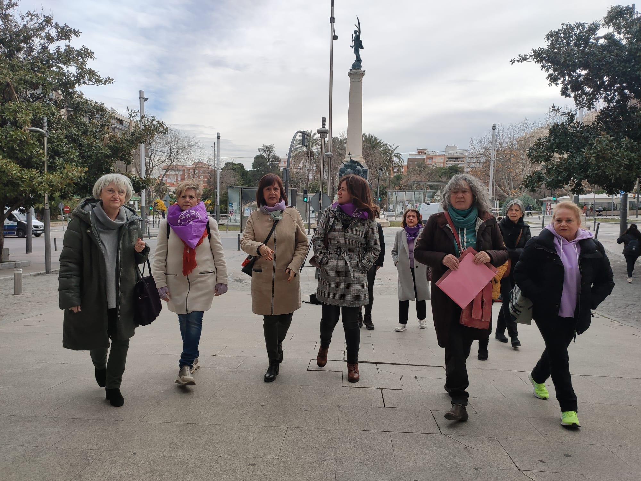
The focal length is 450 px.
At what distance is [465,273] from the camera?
130 inches

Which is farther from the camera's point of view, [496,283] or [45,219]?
[45,219]

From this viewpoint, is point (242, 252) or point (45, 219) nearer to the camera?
point (45, 219)

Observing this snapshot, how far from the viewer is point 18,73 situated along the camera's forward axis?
39.0 ft

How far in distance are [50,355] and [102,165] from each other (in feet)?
36.1

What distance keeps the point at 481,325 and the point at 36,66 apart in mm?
14715

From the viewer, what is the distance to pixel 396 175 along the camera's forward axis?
79688 mm

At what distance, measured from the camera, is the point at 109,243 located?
3.34 meters

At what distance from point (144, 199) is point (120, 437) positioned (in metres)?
31.4

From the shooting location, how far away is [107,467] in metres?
2.57

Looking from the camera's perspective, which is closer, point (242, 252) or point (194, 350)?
point (194, 350)

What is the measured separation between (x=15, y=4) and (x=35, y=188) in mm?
5849

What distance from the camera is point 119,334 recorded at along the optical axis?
338 cm

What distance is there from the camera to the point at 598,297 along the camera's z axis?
10.7ft

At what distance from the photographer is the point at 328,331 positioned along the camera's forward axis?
4129 mm

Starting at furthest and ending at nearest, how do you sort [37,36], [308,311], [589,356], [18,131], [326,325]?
[37,36], [18,131], [308,311], [589,356], [326,325]

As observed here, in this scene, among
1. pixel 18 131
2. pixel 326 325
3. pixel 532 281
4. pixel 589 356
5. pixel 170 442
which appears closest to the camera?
pixel 170 442

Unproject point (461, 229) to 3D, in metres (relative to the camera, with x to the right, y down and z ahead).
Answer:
(1.08, -0.08, 3.48)

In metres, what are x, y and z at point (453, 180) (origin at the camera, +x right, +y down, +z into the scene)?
(1.04, -0.47, 3.56)

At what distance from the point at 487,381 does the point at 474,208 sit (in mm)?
1722

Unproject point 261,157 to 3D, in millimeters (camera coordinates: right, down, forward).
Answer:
(-9704, -13617, 74562)

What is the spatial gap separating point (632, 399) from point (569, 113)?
37.5 ft

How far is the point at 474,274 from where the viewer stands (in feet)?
10.8
